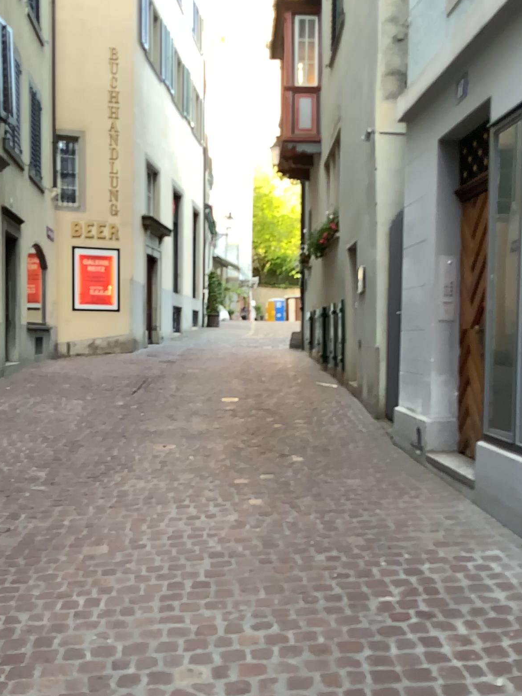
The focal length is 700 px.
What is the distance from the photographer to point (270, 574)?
10.7ft

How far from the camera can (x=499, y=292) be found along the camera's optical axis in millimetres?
4052

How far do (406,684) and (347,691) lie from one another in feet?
0.67

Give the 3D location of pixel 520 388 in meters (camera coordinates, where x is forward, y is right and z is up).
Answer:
(3.85, 1.42, -0.22)

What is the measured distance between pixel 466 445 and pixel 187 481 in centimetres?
194

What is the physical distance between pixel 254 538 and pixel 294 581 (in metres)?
0.61

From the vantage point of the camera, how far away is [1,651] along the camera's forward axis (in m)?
2.62

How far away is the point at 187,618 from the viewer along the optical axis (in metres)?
2.84

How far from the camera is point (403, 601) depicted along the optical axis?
9.59 feet

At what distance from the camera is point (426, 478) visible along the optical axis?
4.89 metres

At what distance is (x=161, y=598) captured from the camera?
3025 millimetres

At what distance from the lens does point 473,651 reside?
251cm

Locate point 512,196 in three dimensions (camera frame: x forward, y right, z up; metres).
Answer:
(3.90, 1.39, 0.84)

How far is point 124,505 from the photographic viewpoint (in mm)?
4343

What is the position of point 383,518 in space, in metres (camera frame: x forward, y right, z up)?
(4.00, 0.70, -0.97)
